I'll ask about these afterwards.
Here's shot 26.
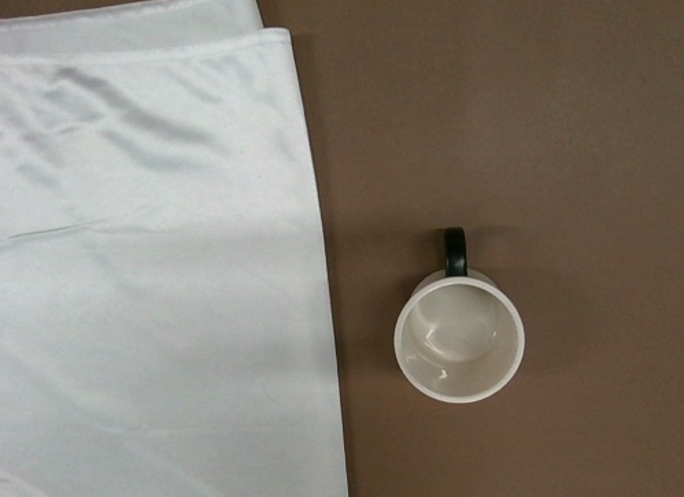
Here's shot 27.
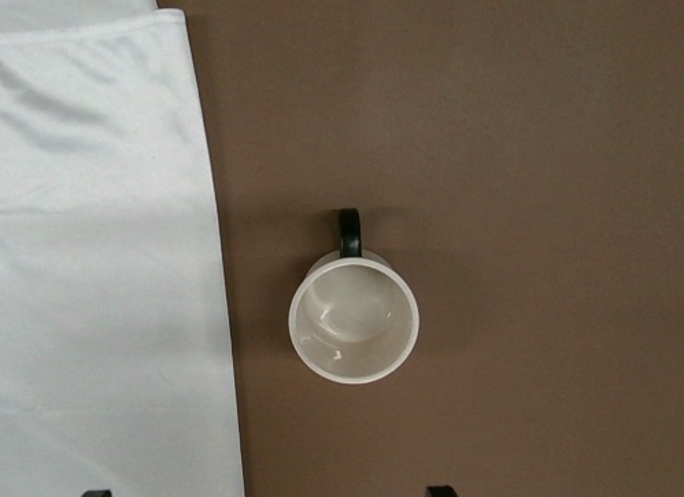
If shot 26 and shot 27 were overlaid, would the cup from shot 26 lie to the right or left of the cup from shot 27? Right.
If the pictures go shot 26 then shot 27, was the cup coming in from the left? No.
